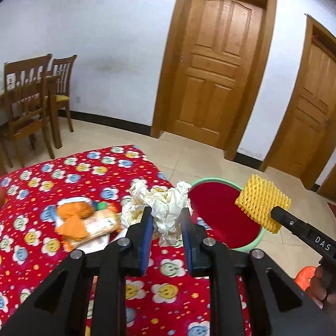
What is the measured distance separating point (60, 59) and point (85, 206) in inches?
76.30

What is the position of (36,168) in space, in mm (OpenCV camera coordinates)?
(-364, 1, 328)

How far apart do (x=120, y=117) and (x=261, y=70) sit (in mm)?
1648

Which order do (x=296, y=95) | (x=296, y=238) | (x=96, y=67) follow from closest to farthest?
1. (x=296, y=238)
2. (x=296, y=95)
3. (x=96, y=67)

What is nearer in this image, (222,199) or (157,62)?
(222,199)

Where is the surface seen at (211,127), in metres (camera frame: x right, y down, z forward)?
(0.507, -0.482, 1.792)

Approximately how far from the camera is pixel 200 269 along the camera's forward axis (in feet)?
0.201

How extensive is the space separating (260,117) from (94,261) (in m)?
1.709

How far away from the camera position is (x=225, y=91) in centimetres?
151.6

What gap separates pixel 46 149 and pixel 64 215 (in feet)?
5.163

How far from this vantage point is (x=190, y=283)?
0.198 metres

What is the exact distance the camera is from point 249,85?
51.51 inches

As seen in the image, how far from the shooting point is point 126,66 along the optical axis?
1.416m

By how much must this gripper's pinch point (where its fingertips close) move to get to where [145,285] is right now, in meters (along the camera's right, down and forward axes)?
(-0.034, 0.135, 0.056)

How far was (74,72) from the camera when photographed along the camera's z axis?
1.539 metres

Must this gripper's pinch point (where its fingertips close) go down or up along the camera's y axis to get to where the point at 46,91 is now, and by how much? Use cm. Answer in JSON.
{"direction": "up", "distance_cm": 72.3}

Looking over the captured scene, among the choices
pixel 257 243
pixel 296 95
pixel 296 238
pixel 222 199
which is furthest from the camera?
pixel 296 95

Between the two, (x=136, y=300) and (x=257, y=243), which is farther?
(x=257, y=243)

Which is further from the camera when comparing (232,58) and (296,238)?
(232,58)

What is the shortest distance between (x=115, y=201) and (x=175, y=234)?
22.2 centimetres

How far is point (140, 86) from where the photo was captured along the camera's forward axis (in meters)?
1.525

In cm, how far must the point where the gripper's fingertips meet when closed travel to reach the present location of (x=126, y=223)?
3.8

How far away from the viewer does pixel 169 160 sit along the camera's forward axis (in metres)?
1.496

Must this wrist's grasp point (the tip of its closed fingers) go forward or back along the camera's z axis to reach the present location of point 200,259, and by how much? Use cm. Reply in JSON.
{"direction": "back", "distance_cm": 6.4}

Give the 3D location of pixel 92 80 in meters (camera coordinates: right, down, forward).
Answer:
(-0.912, -1.078, 1.572)

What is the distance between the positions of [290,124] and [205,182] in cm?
173.7

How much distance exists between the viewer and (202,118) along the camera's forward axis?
5.791 ft
